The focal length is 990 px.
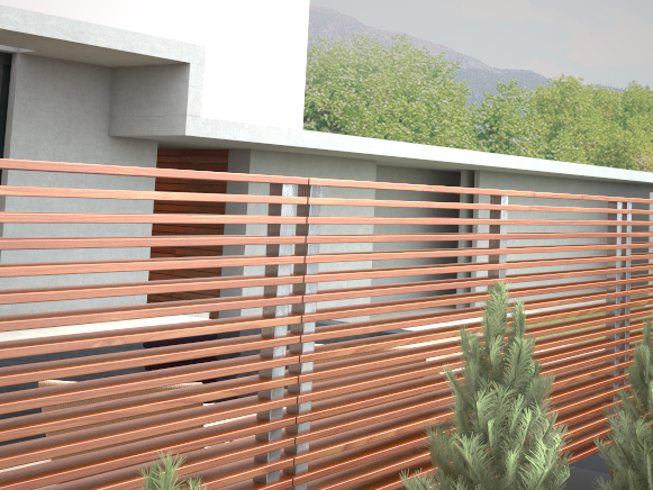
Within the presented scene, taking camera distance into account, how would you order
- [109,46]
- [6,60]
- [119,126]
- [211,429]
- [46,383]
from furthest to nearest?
[119,126], [6,60], [109,46], [46,383], [211,429]

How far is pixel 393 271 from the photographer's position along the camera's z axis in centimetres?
497

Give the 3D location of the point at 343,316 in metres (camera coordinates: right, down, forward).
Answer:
(0.08, 0.32, 4.68)

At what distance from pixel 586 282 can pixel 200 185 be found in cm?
1072

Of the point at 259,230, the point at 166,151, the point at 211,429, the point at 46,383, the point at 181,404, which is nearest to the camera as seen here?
the point at 181,404

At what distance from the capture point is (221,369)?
4104 millimetres

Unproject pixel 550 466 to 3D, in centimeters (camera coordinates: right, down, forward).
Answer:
(92, 90, 417)

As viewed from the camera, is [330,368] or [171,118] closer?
[330,368]

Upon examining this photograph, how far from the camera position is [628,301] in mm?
7394

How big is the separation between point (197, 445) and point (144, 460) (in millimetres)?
255

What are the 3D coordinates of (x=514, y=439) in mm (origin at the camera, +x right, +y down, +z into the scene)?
(793, 812, 4294)

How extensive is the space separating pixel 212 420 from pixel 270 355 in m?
0.42

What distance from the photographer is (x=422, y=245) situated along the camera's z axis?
22.2 metres

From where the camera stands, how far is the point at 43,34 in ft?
35.9

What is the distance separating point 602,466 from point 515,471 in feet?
24.7

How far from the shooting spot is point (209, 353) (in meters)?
4.04

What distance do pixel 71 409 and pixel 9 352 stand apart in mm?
439

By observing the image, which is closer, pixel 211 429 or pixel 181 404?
pixel 181 404

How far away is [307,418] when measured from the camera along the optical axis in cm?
454

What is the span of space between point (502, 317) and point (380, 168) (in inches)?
658

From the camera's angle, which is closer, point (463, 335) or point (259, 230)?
point (463, 335)

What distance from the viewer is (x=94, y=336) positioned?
12.1 feet

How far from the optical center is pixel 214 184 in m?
17.2
